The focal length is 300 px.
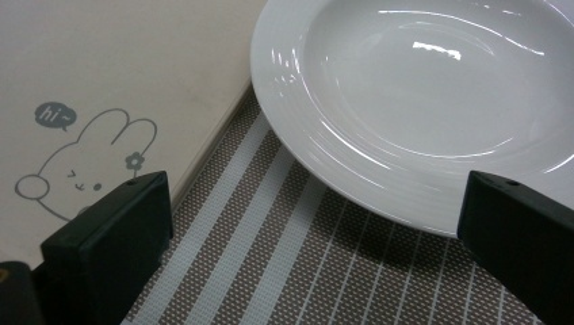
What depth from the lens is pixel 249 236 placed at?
148mm

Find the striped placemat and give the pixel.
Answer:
(284,270)

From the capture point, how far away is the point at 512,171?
0.492 feet

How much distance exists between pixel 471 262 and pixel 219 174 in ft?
0.441

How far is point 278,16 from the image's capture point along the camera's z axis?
0.176 metres

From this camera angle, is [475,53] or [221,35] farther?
[221,35]

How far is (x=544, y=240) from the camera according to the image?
0.217ft

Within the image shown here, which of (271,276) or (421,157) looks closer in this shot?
(271,276)

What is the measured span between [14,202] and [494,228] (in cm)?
22.5

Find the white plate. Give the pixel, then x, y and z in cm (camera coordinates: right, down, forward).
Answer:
(433, 102), at (8.8, -3.6, 17.6)

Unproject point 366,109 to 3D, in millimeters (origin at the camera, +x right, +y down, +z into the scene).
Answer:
(47, -31, 174)

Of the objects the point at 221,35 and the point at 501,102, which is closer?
the point at 501,102

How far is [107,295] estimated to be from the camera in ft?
0.200

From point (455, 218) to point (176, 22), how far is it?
228 mm

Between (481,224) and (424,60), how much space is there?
0.459ft

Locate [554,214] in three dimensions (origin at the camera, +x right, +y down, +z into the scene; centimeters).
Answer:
(6.0, 1.2, 6.5)

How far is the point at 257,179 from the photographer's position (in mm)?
163

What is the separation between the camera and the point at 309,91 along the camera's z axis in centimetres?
15.6

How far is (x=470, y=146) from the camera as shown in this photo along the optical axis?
0.530 feet
